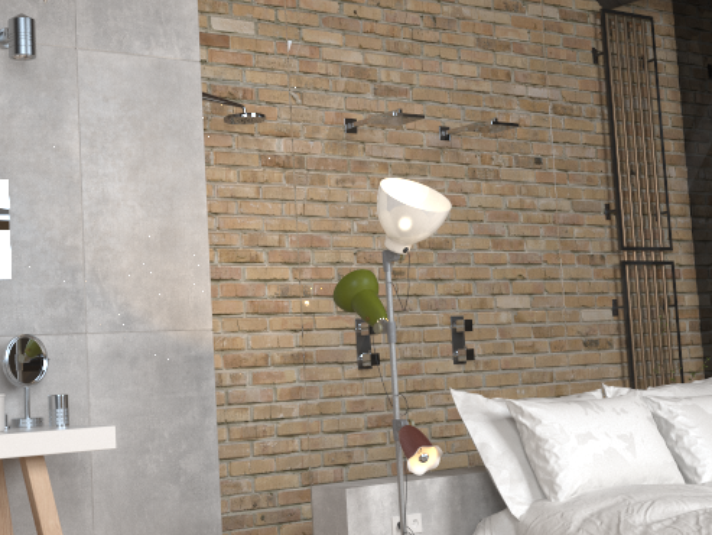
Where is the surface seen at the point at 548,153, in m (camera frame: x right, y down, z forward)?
(0.84, -0.50, 5.69)

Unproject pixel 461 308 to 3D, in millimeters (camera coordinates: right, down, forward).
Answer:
(428, 167, 5285)

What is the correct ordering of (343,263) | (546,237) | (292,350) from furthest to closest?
1. (292,350)
2. (546,237)
3. (343,263)

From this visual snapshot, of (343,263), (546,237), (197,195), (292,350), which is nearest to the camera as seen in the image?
(343,263)

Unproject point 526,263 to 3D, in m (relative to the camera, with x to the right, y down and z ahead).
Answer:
(0.73, -0.02, 5.54)

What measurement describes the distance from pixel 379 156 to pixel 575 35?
4.43 feet

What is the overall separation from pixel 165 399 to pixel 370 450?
0.85m

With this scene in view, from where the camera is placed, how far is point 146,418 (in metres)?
5.05

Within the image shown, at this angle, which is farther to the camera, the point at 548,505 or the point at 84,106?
the point at 84,106

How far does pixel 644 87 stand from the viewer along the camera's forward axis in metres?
6.15

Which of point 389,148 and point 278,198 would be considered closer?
point 389,148

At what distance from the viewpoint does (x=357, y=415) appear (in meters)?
4.91

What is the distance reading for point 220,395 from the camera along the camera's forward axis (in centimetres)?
576

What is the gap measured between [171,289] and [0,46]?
46.2 inches

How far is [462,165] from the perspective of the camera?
5.37 meters

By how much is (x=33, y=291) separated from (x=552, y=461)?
2023 millimetres

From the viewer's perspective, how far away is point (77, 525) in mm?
4825

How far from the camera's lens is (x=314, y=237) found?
4.86m

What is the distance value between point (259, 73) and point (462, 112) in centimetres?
116

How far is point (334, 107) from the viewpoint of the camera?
4.97m

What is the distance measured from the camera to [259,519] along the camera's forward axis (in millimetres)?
5830

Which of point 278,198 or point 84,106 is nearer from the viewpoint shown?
point 84,106

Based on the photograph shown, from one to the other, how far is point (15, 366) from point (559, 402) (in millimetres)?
2030
